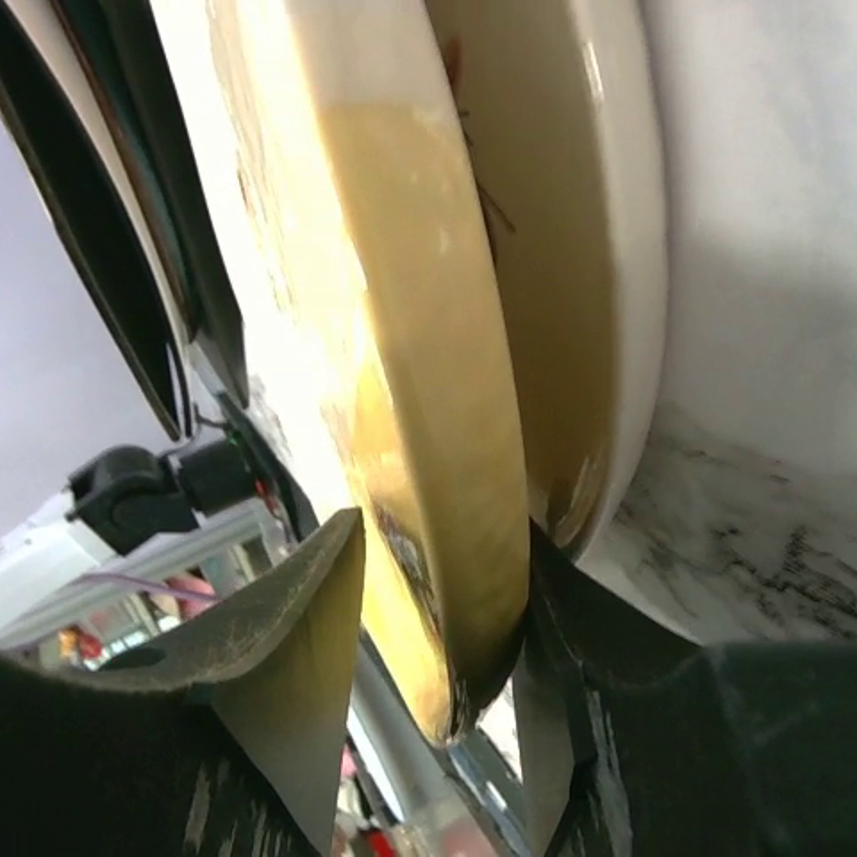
Prompt: need to line the fingers up with the round cream plate at pixel (549, 75), which way, left or right?
Response: right

Prompt: With 2 centimetres more along my pointing direction, would I still be short of the round cream plate at pixel (549, 75)?
Response: no

